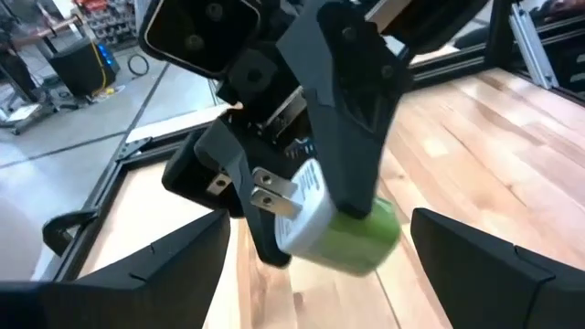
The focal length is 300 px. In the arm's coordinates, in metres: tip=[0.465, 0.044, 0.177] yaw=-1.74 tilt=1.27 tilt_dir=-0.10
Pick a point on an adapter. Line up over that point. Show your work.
Adapter: at (338, 224)
Where the gripper would land: (322, 218)
Offset right in the image ≈ 0.006 m
Offset up in the image ≈ -0.015 m
Image right, in the arm's axes = (cos(yaw), sin(yaw)) = (cos(-1.74), sin(-1.74)) = (-0.168, -0.986)
Image up, in the arm's axes = (-sin(yaw), cos(yaw)) = (0.986, -0.168)
Move = offset right × image right + offset up × image up = 0.006 × (-0.168, -0.986) + (-0.015) × (0.986, -0.168) = (-0.016, -0.003) m
New position = tip + move = (0.465, 0.044) + (-0.016, -0.003) = (0.449, 0.041) m
Length of the move = √((-0.016)² + (-0.003)²) = 0.016 m
Lined up before moving (within 0.02 m)? 0.016 < 0.02, so yes
